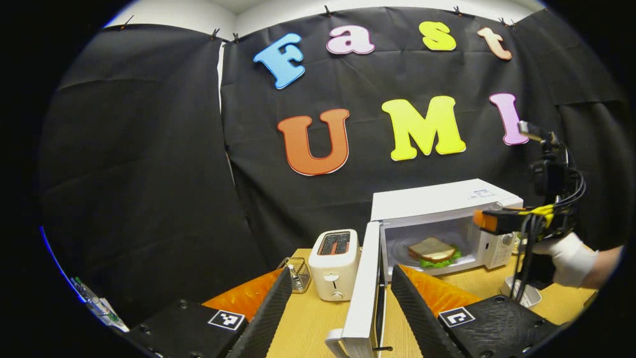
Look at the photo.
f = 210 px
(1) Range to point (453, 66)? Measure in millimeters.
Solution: Depth: 634 mm.
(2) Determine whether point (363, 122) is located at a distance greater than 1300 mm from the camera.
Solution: no
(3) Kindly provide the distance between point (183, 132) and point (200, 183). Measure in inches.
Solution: ~9.4 in
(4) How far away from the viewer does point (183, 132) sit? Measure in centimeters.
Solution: 64.6 cm.
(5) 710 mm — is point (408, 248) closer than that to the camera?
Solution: yes
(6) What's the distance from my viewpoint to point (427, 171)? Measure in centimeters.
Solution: The depth is 73.6 cm.
